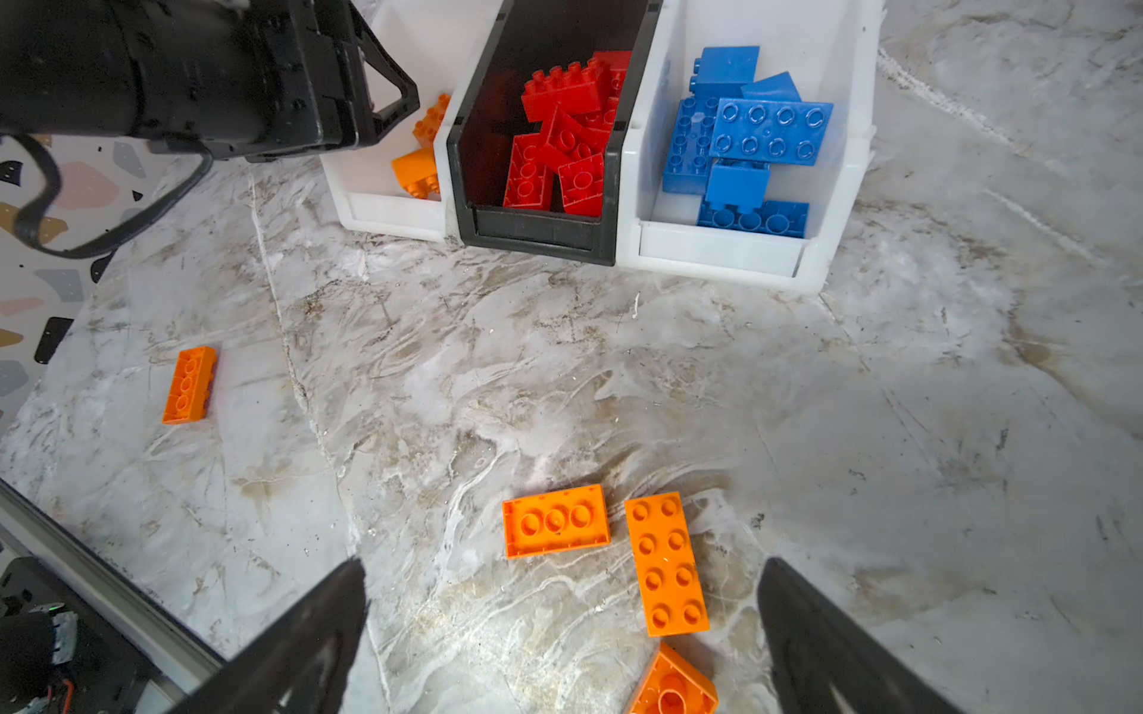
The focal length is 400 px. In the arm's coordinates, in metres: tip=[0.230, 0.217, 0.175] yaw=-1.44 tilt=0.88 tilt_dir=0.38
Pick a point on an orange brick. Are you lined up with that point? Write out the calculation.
Orange brick: pixel (673, 603)
Where the gripper would land if it went straight down: (631, 546)
Offset right in the picture ≈ 0.020 m
Offset up in the picture ≈ -0.026 m
Picture right, in the arm's axes = (cos(yaw), sin(yaw)) = (cos(-1.44), sin(-1.44)) = (0.130, -0.991)
Picture up, in the arm's axes = (-sin(yaw), cos(yaw)) = (0.991, 0.130)
Move = offset right × picture right + offset up × picture up = 0.020 × (0.130, -0.991) + (-0.026) × (0.991, 0.130) = (-0.023, -0.023) m
Target = tip + move = (0.230, 0.217) + (-0.023, -0.023) = (0.207, 0.194) m
Length of the move = √((-0.023)² + (-0.023)²) = 0.033 m
Lined up (within 0.02 m)? 0.033 ≥ 0.02, so no
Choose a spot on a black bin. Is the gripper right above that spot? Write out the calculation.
Black bin: pixel (545, 33)
Where the gripper would land if it went straight down: (631, 546)
Offset right in the picture ≈ -0.040 m
Offset up in the picture ≈ 0.349 m
Picture right, in the arm's axes = (cos(yaw), sin(yaw)) = (cos(-1.44), sin(-1.44)) = (0.130, -0.991)
Picture up, in the arm's axes = (-sin(yaw), cos(yaw)) = (0.991, 0.130)
Move = offset right × picture right + offset up × picture up = -0.040 × (0.130, -0.991) + 0.349 × (0.991, 0.130) = (0.341, 0.085) m
Target = tip + move = (0.230, 0.217) + (0.341, 0.085) = (0.571, 0.302) m
Length of the move = √(0.341² + 0.085²) = 0.351 m
Lined up (within 0.02 m)? 0.351 ≥ 0.02, so no
